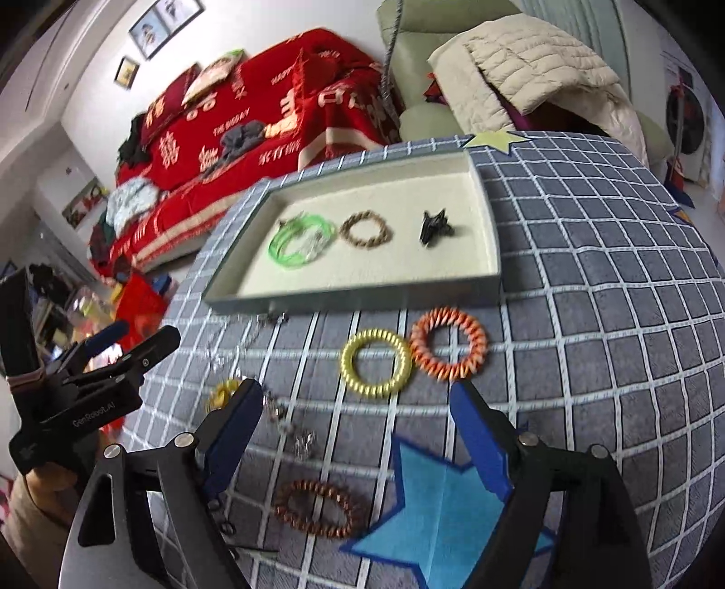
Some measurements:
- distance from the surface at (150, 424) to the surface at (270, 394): 19.2 centimeters
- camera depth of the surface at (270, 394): 21.7 centimeters
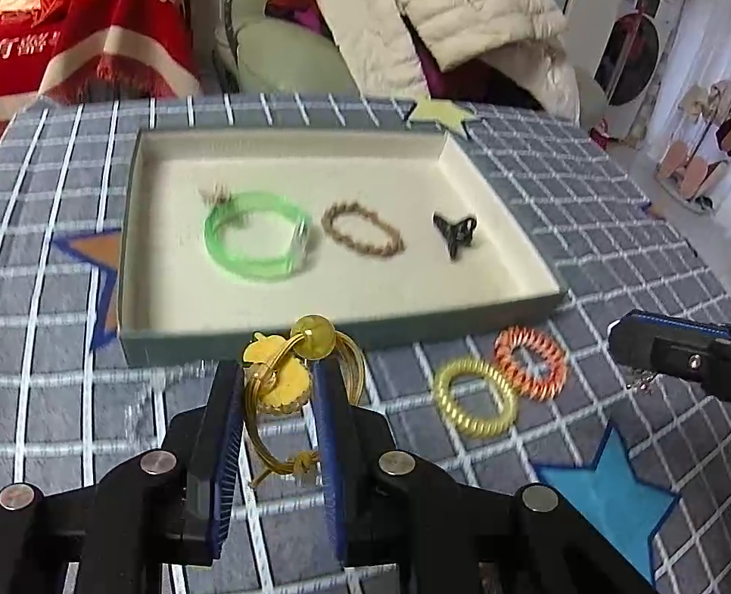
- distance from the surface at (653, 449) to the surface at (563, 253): 19.8 centimeters
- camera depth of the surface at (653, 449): 28.5 centimeters
